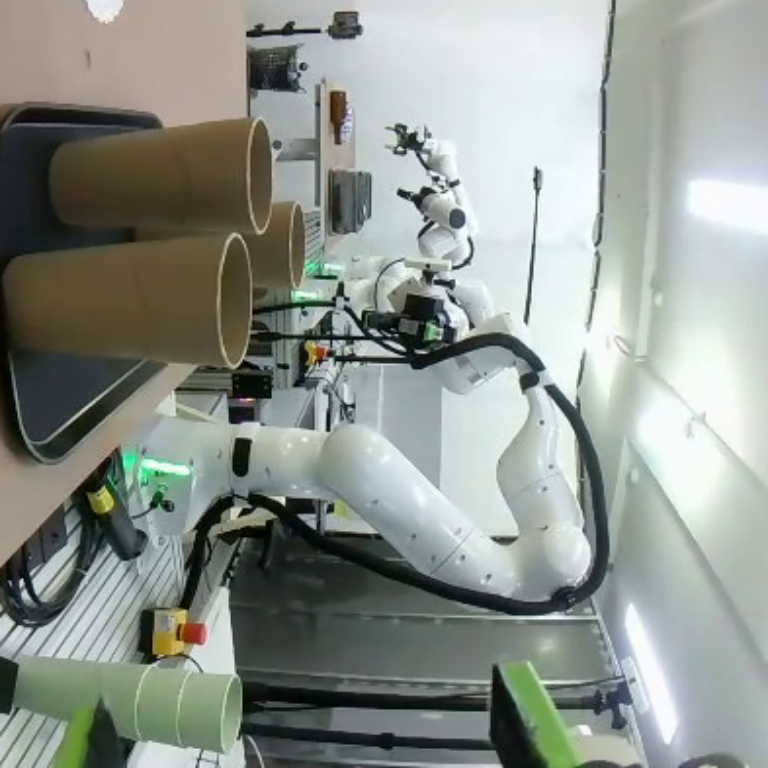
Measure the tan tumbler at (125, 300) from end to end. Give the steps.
Real size ~ 16.4 cm
Edges: (4, 300), (251, 300)
Apparent size = 251 - 4 = 247 px
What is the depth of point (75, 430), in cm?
55.2
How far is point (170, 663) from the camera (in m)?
1.099
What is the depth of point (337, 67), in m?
3.768
